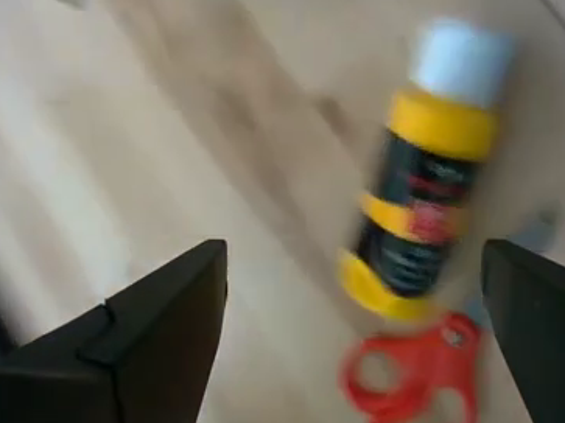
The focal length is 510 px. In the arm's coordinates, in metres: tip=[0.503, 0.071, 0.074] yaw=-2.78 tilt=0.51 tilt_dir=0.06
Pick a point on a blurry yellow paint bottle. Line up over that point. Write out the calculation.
Blurry yellow paint bottle: at (421, 170)
Going straight down, the gripper lands at: (424, 203)
Offset right in the image ~ -0.002 m
Offset up in the image ~ 0.011 m
Image right, in the arm's axes = (cos(yaw), sin(yaw)) = (cos(-2.78), sin(-2.78)) = (-0.935, -0.354)
Image up, in the arm's axes = (-sin(yaw), cos(yaw)) = (0.354, -0.935)
Move = offset right * image right + offset up * image up = -0.002 * (-0.935, -0.354) + 0.011 * (0.354, -0.935) = (0.006, -0.010) m
New position = tip + move = (0.503, 0.071) + (0.006, -0.010) = (0.509, 0.061) m
Distance to move = sqrt(0.006**2 + (-0.010)**2) = 0.012 m
Lined up already (within 0.02 m)? 0.012 < 0.02, so yes
